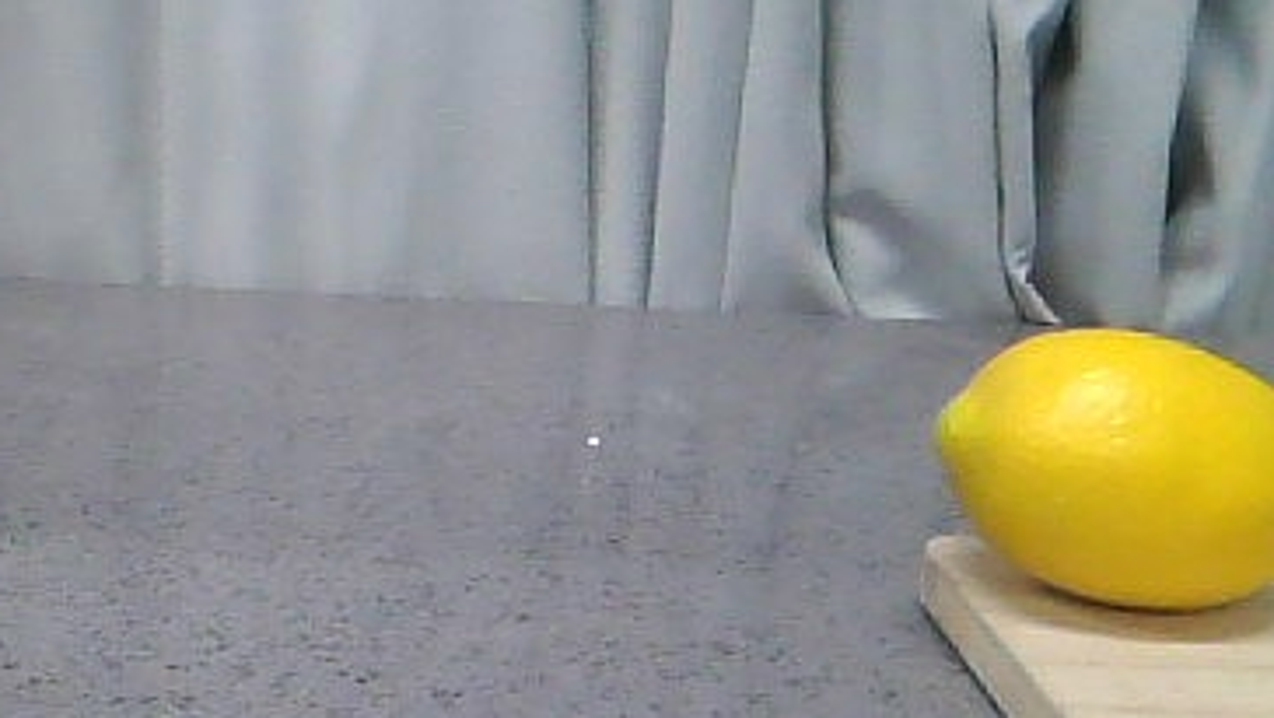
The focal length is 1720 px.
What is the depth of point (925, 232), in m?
0.748
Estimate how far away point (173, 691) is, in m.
0.375
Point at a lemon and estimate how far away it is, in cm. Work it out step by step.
Location: (1125, 460)
Endpoints: (1132, 330), (1132, 604)
Size in pixels = 604 - 330 = 274 px
True size ~ 6.0 cm
Distance from the camera = focal length * true size / size in pixels = 1720 * 6.0 / 274 = 37.7 cm
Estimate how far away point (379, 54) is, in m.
0.733
